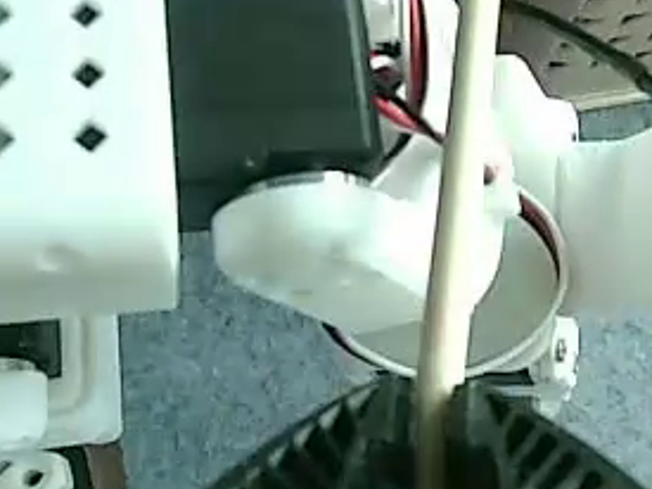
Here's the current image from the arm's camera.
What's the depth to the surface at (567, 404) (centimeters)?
It's 34.4 centimeters away.
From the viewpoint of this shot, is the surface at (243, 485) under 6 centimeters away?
no
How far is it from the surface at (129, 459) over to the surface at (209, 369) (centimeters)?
Looks like 3.4 centimeters.
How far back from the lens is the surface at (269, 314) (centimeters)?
It's 35.1 centimeters away.
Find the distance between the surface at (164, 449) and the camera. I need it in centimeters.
It's roughly 33.7 centimeters from the lens.
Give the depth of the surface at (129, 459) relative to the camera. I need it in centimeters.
It's 33.6 centimeters away.
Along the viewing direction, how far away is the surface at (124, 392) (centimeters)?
The depth is 34.1 centimeters.
